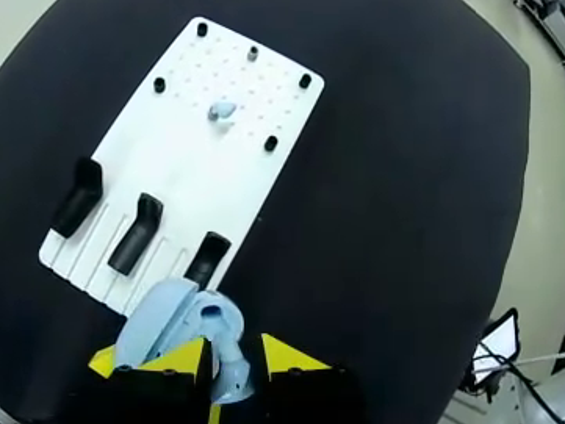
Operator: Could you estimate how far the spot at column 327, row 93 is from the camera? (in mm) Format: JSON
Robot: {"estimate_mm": 333}
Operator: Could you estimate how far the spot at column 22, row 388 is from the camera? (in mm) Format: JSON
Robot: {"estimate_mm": 212}
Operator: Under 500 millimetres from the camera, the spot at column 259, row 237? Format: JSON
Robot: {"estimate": true}
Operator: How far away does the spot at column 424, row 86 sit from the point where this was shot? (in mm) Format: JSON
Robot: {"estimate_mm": 370}
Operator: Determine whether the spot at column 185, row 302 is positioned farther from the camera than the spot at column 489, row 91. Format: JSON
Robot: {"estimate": false}
